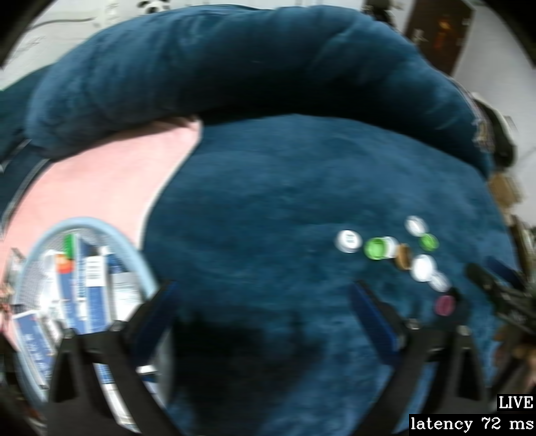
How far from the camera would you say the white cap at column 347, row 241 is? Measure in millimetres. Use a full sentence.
The distance between the camera and the white cap at column 347, row 241 comes out to 257mm.
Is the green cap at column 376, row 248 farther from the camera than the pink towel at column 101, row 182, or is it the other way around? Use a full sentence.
Comparing the green cap at column 376, row 248 with the pink towel at column 101, row 182, the object at greater depth is the pink towel.
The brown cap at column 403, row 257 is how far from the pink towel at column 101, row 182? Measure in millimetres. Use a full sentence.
The distance of the pink towel at column 101, row 182 from the brown cap at column 403, row 257 is about 531mm.
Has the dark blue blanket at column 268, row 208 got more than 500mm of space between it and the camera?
No.
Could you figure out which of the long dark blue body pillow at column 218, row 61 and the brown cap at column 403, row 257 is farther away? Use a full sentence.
Of the long dark blue body pillow at column 218, row 61 and the brown cap at column 403, row 257, the camera is farther from the long dark blue body pillow.
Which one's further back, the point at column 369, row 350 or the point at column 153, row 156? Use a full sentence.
When the point at column 369, row 350 and the point at column 153, row 156 are compared by camera distance, the farther is the point at column 153, row 156.
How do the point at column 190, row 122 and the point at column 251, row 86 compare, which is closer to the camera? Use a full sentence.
Looking at the point at column 190, row 122 and the point at column 251, row 86, what sits nearer the lens is the point at column 251, row 86.
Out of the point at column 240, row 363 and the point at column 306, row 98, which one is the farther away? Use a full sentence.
From the camera's viewpoint, the farther of the point at column 240, row 363 and the point at column 306, row 98 is the point at column 306, row 98.
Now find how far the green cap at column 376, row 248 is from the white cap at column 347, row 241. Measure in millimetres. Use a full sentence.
The distance from the white cap at column 347, row 241 to the green cap at column 376, row 248 is 45mm.
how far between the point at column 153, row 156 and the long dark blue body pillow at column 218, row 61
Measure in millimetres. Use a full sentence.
A string stretched from the point at column 153, row 156 to the long dark blue body pillow at column 218, row 61 would measure 220mm.
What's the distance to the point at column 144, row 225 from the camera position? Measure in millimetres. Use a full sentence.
Along the camera's viewing axis, the point at column 144, row 225 is 255mm out.
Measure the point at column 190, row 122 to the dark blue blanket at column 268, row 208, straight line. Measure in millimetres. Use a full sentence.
The direct distance between the point at column 190, row 122 and the dark blue blanket at column 268, row 208 works out to 294mm.
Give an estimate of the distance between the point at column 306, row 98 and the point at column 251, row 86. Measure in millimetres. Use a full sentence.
Measured in 3D, the distance from the point at column 306, row 98 to the point at column 251, row 86 is 137mm.
